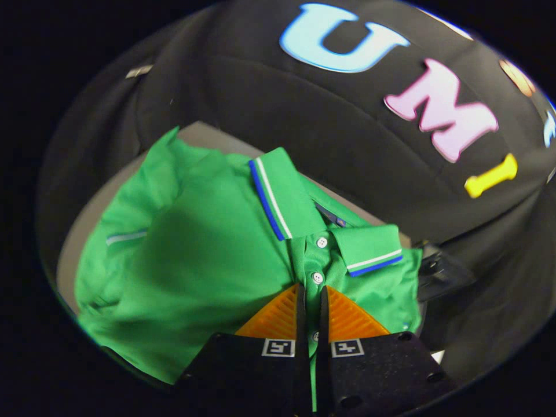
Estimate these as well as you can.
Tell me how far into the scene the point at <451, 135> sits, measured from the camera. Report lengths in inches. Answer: 15.0
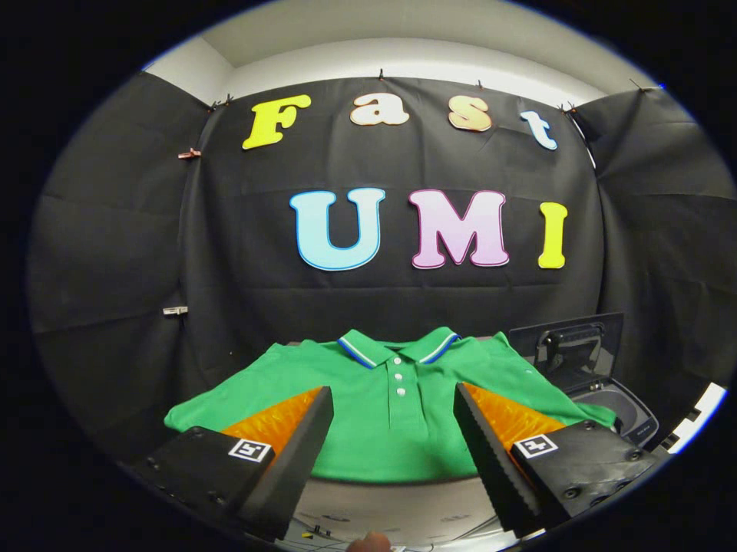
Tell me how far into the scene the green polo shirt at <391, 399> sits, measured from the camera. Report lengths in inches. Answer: 8.5
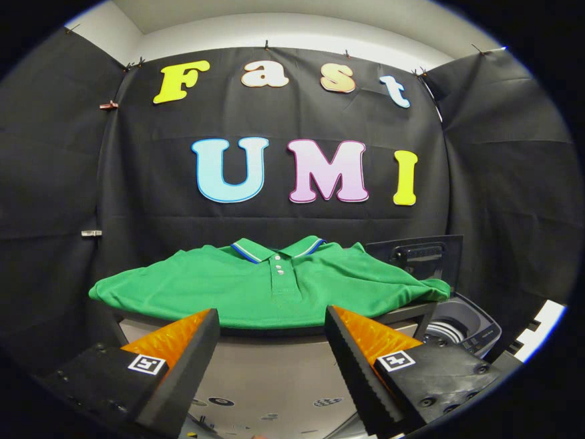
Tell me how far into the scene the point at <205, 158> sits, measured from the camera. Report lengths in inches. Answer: 33.2
